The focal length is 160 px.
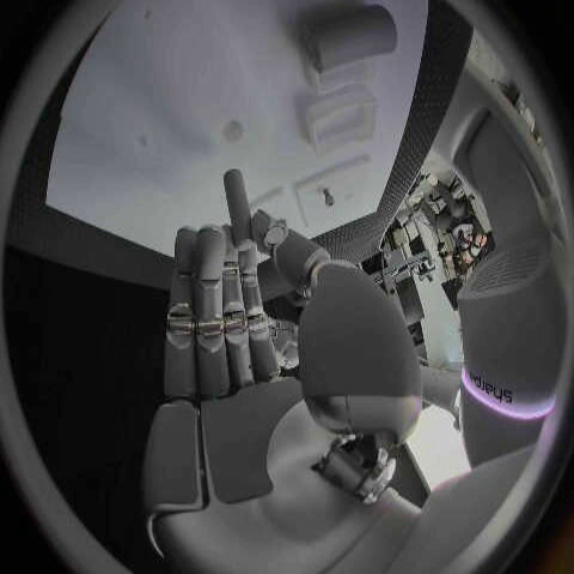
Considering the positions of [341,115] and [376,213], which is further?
[376,213]

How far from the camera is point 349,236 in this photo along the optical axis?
1.327 feet

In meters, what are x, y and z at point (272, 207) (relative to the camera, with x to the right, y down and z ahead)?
(-0.015, -0.090, 0.220)

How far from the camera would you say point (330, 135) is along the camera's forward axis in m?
0.135

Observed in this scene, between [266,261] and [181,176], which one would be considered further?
[266,261]

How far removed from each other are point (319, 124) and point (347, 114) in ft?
0.098

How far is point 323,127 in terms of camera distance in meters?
0.126

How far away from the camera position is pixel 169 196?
0.140 m

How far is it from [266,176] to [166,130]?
0.112 meters

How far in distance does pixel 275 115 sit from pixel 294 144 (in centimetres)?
3.7

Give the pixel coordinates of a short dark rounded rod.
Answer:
(238, 196)

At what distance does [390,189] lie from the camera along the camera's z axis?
25.3cm

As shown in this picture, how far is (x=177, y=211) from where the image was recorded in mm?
163

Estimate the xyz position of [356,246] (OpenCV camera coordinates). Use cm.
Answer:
(24.8, -10.4, 49.5)

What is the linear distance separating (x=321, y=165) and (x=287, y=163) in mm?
45

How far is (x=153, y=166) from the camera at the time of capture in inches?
4.06

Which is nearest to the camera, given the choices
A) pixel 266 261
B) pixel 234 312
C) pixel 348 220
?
pixel 234 312

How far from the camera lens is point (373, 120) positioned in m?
0.123
